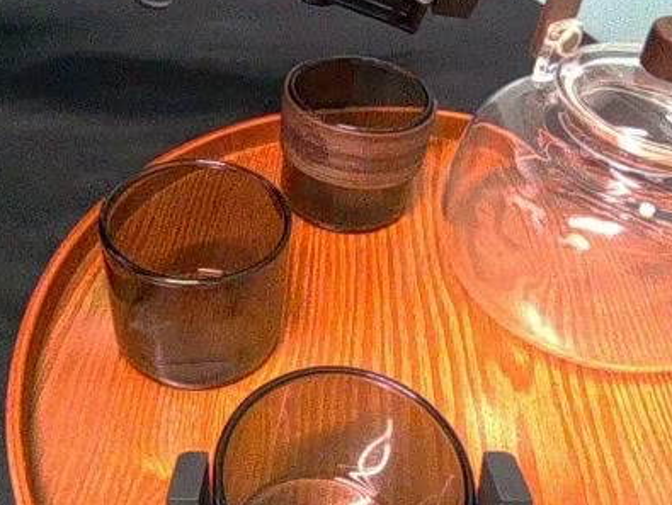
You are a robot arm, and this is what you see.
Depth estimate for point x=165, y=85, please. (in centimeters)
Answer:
41.6 centimeters
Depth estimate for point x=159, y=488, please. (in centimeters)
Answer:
21.7 centimeters
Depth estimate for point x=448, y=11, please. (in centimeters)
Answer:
29.6 centimeters
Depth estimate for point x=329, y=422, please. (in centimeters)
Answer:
19.3 centimeters
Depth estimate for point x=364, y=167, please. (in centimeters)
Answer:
29.6 centimeters
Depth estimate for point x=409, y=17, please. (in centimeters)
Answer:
28.6 centimeters
